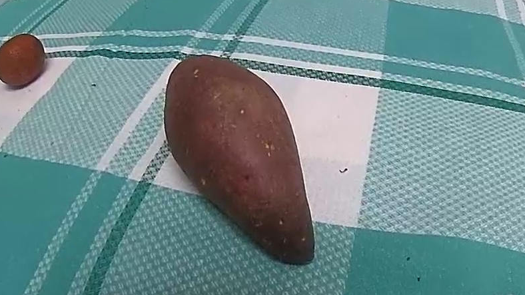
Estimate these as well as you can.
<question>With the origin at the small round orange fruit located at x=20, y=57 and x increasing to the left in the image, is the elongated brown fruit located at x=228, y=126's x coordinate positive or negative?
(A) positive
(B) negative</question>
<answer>B</answer>
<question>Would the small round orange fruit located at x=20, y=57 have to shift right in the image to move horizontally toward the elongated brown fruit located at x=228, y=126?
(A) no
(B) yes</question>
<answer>B</answer>
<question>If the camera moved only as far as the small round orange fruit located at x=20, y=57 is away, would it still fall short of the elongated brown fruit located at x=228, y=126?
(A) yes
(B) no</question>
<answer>B</answer>
